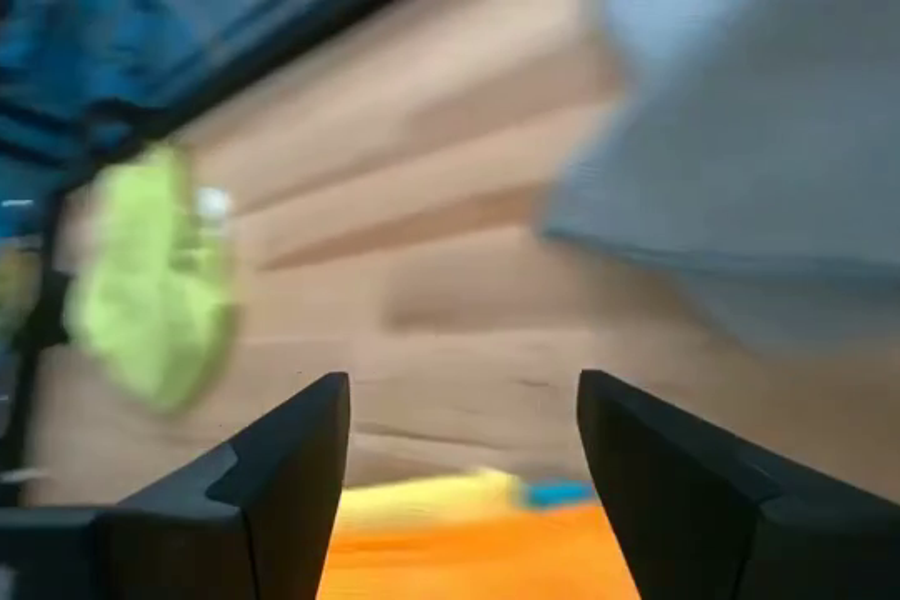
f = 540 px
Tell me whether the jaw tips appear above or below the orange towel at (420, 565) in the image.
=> above
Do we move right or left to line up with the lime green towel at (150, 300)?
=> left
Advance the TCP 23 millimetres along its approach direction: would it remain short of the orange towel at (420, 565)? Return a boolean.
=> true
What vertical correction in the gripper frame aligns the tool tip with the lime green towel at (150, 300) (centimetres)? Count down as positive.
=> 8.0
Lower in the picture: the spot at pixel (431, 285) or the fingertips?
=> the fingertips
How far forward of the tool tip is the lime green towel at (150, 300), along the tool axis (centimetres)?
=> 26.9
